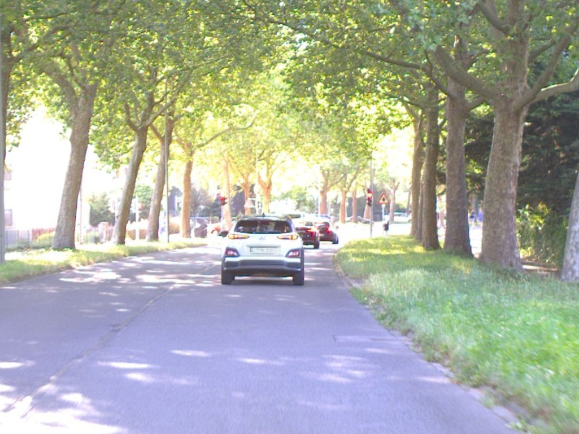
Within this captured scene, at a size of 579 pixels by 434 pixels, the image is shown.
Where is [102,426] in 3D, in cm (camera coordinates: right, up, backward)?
(-133, -148, -1372)

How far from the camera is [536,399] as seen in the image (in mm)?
15240

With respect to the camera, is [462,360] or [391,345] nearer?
[462,360]

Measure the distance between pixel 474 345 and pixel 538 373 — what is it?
3.68 m

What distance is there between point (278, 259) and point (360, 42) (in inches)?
807

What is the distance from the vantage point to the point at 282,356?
21.0 m

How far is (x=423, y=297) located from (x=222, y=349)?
8.00 m

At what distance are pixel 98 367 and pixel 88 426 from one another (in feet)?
17.4

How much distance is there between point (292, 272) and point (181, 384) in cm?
2470

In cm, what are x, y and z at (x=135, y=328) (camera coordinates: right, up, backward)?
(-206, -149, -2579)

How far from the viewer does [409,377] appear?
728 inches

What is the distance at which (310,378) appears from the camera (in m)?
18.2

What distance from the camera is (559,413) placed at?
14.3 m

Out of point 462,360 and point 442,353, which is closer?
point 462,360

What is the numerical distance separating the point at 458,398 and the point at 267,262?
24.9m

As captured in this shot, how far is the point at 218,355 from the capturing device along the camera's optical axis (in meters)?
21.0

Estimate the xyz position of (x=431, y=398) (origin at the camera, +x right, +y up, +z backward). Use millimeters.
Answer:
(1201, -1518, -16383)

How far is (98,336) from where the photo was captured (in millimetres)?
24187

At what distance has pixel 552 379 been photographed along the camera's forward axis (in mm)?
16103

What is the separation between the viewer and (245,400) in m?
15.8
